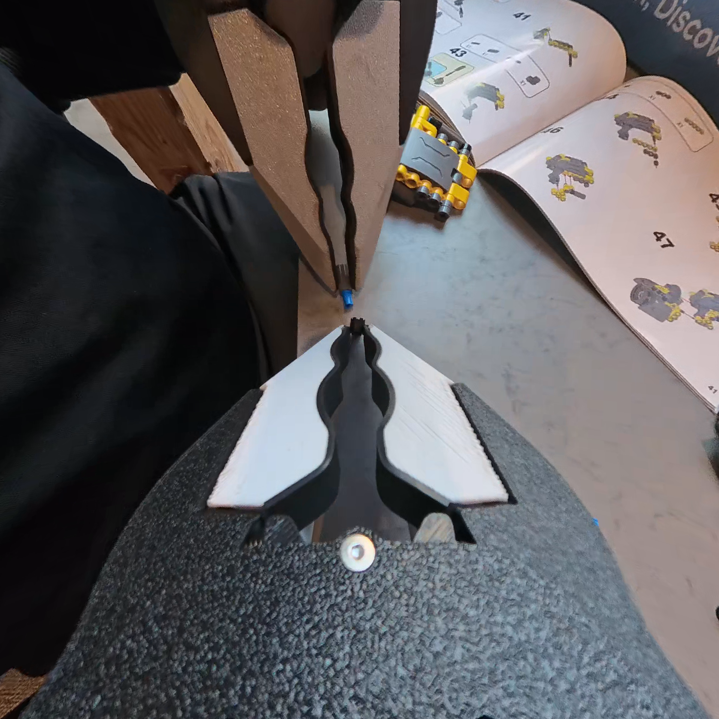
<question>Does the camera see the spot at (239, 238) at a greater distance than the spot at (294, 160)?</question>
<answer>yes</answer>
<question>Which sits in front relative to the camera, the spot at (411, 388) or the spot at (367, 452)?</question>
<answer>spot at (411, 388)</answer>
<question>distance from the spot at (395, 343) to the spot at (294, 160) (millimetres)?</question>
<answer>82</answer>
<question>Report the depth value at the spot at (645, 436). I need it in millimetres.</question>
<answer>146</answer>
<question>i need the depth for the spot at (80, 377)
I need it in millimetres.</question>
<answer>135</answer>
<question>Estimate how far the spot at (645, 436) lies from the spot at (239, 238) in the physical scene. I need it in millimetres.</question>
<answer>307</answer>
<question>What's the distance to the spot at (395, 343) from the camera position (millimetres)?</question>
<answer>119</answer>
